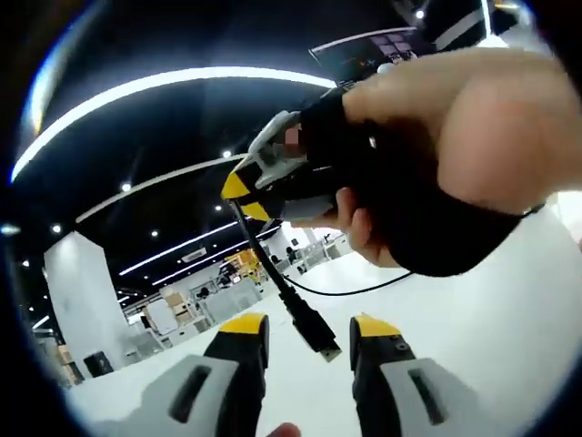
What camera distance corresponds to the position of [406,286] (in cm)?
27.9

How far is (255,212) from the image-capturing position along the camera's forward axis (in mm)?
150

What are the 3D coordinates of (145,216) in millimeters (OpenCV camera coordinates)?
(-3178, -154, 2822)

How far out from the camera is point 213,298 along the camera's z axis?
4.263 feet

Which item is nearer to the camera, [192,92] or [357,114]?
[357,114]

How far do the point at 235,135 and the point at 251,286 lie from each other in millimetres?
2366

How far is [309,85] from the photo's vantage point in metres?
2.402

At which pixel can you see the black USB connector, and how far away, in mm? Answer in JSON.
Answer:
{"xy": [318, 339], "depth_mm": 100}

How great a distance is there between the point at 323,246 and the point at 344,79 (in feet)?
8.203

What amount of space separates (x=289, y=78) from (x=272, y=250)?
4790 mm

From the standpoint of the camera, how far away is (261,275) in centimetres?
255.8

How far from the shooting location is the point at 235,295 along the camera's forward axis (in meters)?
1.390

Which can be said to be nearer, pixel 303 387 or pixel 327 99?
pixel 327 99

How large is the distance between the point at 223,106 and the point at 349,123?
2710 mm

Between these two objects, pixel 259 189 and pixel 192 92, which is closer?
pixel 259 189

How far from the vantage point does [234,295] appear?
1.386m

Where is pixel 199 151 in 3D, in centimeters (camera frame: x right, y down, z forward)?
(-165.1, -113.0, 252.3)

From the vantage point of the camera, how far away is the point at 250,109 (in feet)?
7.727
